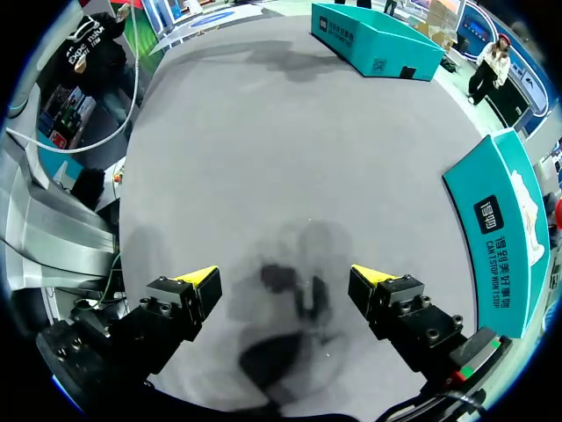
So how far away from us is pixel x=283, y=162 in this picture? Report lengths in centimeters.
Estimated at 28.3 centimeters.
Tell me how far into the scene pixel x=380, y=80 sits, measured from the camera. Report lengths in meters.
0.357 meters from the camera.
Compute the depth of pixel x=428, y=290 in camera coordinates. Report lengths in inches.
Estimated at 7.8 inches.
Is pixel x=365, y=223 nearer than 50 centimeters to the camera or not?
Yes.
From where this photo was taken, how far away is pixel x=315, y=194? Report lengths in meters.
Roughly 0.262 meters.
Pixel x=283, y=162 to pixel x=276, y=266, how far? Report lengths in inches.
Just about 6.1 inches.
